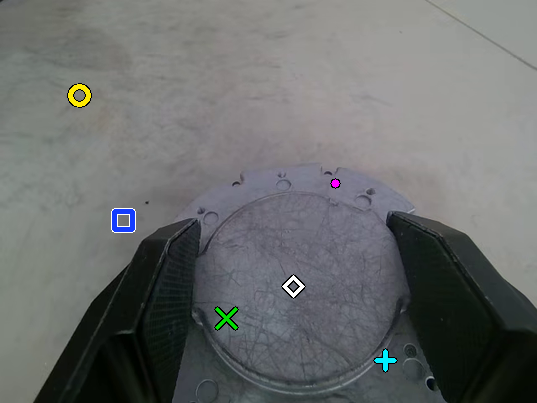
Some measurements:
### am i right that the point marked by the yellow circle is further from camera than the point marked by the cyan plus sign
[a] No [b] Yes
b

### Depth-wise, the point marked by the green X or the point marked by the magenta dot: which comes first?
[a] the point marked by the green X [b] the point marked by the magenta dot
a

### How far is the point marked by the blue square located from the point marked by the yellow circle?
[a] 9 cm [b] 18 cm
a

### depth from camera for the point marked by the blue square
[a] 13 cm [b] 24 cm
a

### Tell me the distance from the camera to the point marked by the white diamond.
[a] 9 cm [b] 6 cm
a

